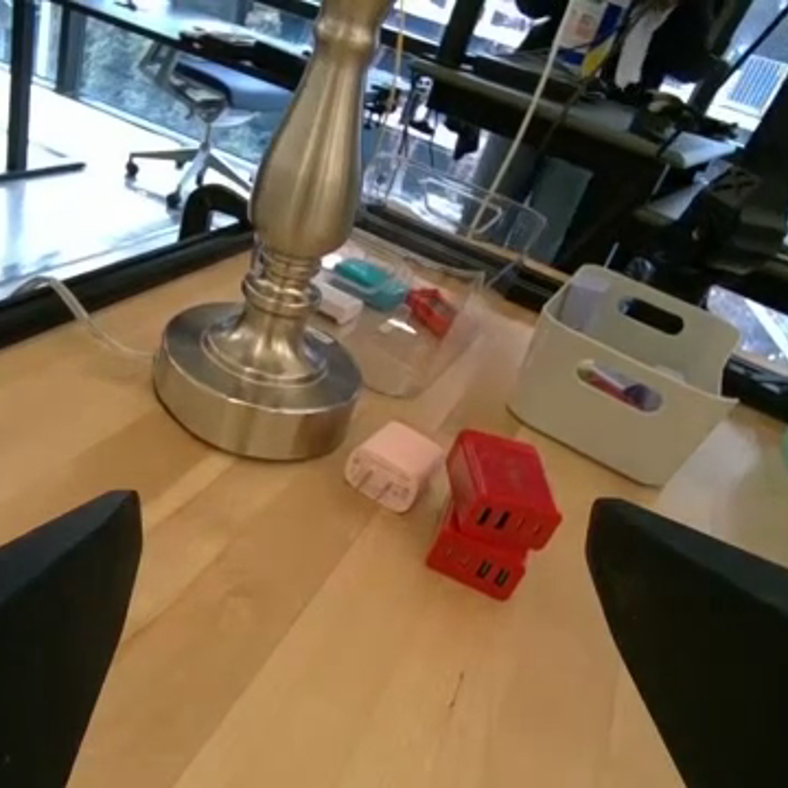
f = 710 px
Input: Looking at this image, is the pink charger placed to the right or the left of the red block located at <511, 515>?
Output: left
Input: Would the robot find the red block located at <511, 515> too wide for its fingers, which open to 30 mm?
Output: yes
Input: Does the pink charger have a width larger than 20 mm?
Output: yes
